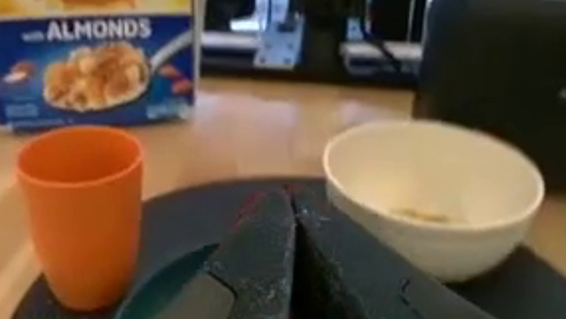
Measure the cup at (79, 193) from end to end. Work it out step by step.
Actual size ~ 12.0 cm
Edge pixels: (79, 127), (79, 310)
Apparent size = 310 - 127 = 183 px
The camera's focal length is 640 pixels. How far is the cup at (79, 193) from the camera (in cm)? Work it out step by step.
Distance from the camera = focal length * actual size / apparent size = 640 * 12.0 / 183 = 42.0 cm
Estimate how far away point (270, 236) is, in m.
0.085
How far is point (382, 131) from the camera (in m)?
0.522
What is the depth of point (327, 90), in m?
0.792
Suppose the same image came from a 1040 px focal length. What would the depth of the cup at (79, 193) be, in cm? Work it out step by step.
Distance from the camera = focal length * actual size / apparent size = 1040 * 12.0 / 183 = 68.2 cm
